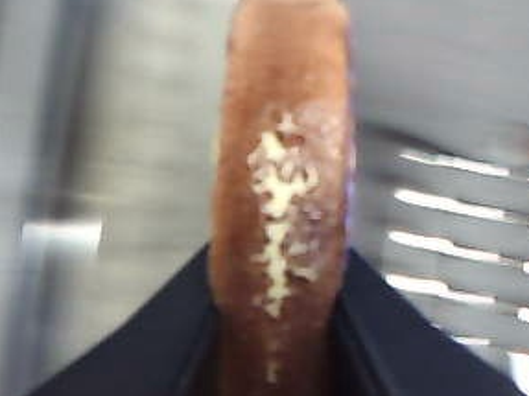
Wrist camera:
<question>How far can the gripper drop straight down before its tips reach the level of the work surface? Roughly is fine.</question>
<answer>251 millimeters</answer>
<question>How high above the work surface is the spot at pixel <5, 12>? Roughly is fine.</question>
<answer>180 millimeters</answer>
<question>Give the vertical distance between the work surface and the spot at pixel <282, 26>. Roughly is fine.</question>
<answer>279 millimeters</answer>
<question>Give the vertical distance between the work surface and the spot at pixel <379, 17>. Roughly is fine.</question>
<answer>0 millimeters</answer>
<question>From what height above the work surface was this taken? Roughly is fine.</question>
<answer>376 millimeters</answer>
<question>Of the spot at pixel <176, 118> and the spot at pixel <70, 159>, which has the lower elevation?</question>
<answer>the spot at pixel <176, 118></answer>
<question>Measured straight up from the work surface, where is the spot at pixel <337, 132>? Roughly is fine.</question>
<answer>281 millimeters</answer>
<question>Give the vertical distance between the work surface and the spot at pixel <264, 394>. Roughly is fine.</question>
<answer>284 millimeters</answer>
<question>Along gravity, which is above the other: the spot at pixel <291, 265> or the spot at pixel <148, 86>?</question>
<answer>the spot at pixel <291, 265></answer>
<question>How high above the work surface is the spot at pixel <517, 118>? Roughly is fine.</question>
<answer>0 millimeters</answer>
